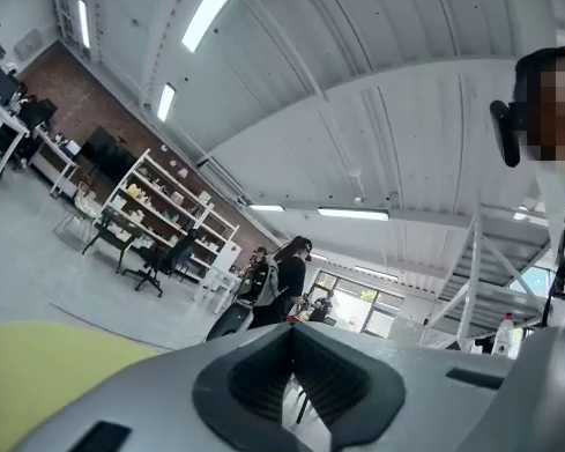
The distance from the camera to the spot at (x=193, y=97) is 96.8 inches.
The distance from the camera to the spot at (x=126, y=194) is 123.8 inches.
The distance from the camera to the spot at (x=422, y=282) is 140.7 inches.
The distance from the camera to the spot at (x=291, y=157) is 107.6 inches.
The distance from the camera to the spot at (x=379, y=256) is 152.5 inches.
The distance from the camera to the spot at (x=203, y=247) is 171.7 inches.
